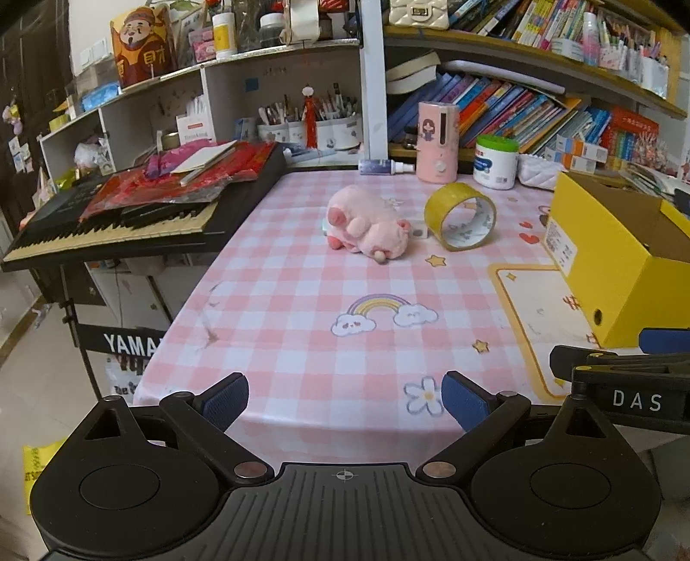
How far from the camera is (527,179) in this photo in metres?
0.57

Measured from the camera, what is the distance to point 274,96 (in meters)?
0.82

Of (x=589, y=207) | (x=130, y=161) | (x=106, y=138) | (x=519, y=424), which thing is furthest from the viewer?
(x=130, y=161)

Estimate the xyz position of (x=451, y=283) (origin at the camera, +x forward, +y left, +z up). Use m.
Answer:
(0.350, -0.118, 0.016)

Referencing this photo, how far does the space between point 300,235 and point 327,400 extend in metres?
0.27

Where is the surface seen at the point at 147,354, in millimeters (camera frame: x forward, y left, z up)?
(862, 626, -178)

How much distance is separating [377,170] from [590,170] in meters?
0.57

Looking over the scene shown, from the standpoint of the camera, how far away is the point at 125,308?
43.65 inches

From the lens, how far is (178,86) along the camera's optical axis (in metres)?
0.79

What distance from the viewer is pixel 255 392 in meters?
0.25

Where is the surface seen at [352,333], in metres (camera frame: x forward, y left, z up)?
(0.301, -0.005, -0.033)

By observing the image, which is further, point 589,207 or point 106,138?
point 106,138

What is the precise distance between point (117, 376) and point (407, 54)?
1.39 m

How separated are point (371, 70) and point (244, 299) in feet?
1.70

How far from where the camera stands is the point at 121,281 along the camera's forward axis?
1.03 metres

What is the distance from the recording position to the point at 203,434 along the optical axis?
0.234 feet

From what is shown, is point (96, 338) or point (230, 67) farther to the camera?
point (96, 338)

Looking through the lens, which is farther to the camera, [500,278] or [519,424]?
[500,278]

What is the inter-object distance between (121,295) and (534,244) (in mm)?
1361

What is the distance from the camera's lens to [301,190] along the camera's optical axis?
0.60m

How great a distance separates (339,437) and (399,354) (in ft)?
0.30

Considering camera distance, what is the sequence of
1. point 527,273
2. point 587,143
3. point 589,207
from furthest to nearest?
point 587,143 → point 527,273 → point 589,207

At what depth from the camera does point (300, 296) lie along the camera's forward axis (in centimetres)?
34.6
